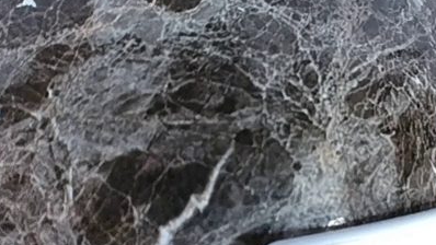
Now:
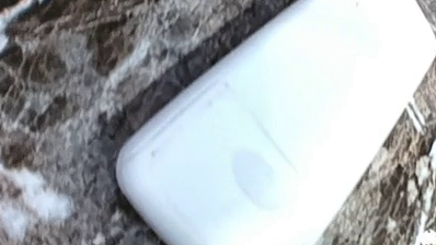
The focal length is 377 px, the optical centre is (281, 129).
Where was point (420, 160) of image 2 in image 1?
out of view
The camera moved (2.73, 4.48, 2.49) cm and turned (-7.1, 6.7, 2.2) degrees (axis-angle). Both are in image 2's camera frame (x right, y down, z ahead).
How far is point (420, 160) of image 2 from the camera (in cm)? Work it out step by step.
Same point in image 1: out of view, so can't triangulate
Estimated depth ≈ 16.2 cm
